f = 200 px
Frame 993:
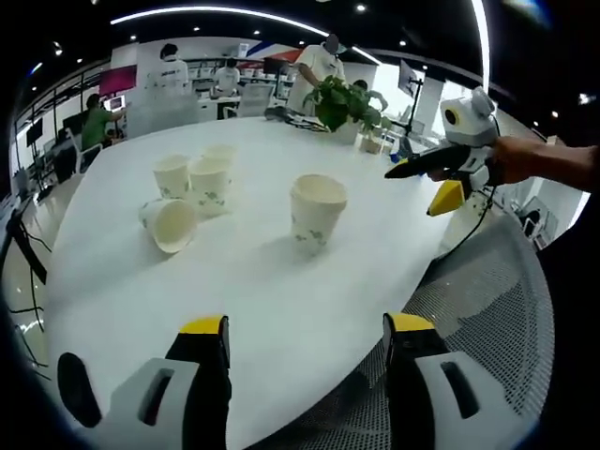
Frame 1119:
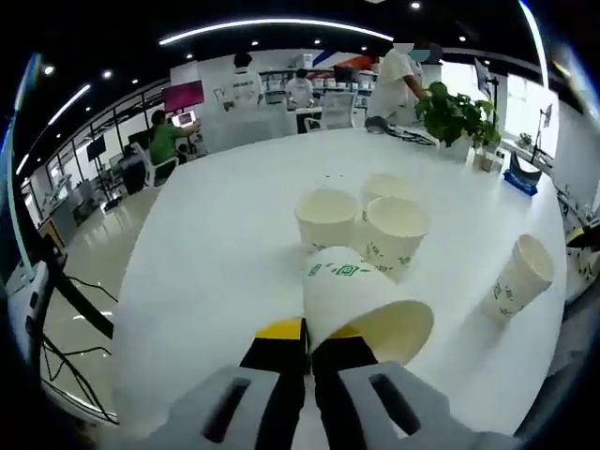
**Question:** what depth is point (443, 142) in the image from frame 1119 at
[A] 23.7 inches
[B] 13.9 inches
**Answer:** A

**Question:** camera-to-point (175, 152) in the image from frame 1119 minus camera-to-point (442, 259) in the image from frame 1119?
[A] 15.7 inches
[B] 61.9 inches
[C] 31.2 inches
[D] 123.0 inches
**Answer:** B

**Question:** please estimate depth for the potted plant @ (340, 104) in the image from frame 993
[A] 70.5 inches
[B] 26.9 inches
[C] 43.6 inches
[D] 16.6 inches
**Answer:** B

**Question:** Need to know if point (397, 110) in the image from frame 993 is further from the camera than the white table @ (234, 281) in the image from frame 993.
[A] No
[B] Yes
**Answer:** B

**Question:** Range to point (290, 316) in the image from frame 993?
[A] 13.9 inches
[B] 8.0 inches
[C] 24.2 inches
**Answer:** B

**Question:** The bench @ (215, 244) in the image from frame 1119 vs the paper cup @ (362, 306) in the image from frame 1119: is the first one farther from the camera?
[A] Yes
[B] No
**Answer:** A

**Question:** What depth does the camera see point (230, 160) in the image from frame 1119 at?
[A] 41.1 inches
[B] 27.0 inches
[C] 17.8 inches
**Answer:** B

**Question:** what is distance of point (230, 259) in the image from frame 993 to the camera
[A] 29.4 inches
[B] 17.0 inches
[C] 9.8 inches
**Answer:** C

